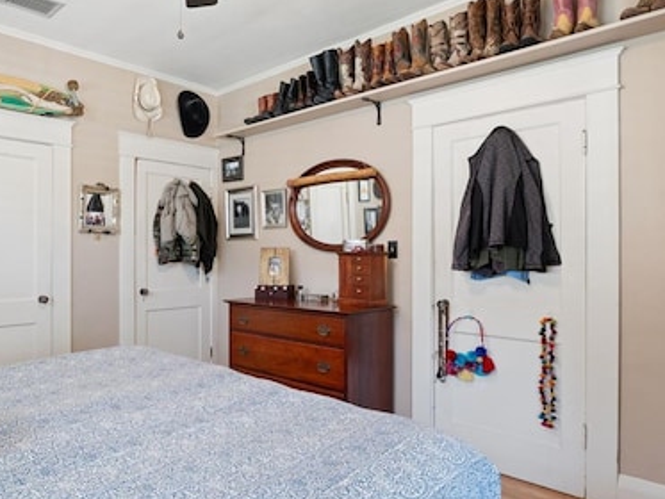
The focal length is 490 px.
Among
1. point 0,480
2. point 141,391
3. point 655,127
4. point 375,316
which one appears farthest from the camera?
point 375,316

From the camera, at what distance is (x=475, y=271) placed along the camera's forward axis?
2873mm

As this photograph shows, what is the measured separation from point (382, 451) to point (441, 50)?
2.35 meters

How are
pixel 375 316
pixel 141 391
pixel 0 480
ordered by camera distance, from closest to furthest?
pixel 0 480 < pixel 141 391 < pixel 375 316

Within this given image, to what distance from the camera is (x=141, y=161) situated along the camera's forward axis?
355 centimetres

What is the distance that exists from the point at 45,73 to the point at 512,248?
3077 mm

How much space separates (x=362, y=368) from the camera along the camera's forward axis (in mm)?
2825

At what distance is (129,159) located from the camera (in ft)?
11.4

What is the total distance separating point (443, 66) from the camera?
9.43 feet

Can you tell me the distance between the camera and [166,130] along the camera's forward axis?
12.3 feet

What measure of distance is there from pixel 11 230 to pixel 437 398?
285 cm

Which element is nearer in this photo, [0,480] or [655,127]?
[0,480]

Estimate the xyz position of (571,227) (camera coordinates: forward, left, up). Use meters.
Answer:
(2.67, -1.14, 0.10)

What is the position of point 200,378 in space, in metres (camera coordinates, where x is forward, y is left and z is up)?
(1.78, 0.51, -0.50)

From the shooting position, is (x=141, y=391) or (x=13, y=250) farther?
(x=13, y=250)

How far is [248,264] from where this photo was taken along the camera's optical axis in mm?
3874

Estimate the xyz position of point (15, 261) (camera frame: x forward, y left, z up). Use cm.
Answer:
(281, 204, -7)

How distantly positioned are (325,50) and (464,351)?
84.0 inches

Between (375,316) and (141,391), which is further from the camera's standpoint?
(375,316)

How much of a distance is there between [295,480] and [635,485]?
210cm

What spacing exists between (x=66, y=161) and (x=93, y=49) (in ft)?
2.68

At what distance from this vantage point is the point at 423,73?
290cm

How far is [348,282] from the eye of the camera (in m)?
3.13
